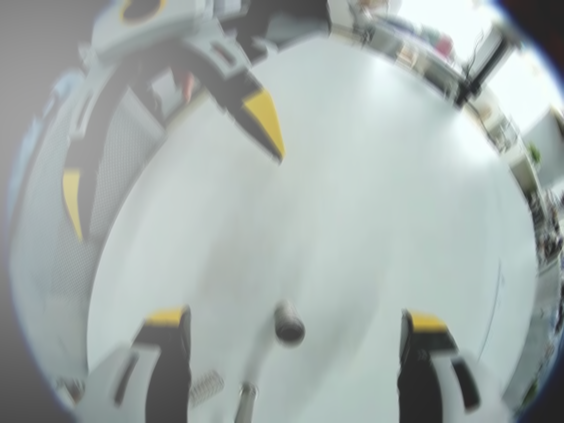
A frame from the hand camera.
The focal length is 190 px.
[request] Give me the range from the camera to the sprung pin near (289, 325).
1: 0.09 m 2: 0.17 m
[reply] 1
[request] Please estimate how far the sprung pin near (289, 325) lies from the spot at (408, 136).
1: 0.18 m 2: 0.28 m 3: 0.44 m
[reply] 2
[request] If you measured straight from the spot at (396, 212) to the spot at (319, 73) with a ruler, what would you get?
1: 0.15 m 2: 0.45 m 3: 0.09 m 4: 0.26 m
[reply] 4
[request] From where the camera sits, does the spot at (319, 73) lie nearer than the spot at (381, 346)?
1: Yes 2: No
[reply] 2
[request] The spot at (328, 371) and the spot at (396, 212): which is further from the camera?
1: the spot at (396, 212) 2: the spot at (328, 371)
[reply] 1
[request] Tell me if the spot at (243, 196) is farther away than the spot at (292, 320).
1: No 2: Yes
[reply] 2
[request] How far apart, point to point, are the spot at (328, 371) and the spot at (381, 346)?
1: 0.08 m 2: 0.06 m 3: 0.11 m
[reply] 2
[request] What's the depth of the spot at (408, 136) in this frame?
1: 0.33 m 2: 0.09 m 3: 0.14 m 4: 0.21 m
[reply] 4
